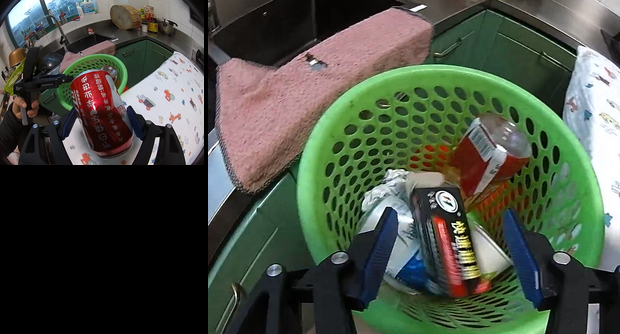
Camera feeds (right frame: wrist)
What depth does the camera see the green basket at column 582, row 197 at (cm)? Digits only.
18.5
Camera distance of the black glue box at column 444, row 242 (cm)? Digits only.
19.2
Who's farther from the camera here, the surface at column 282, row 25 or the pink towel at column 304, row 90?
surface at column 282, row 25
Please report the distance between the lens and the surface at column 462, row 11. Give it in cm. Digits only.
43.0
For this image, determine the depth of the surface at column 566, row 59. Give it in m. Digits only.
0.540
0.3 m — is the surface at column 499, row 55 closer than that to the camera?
No.
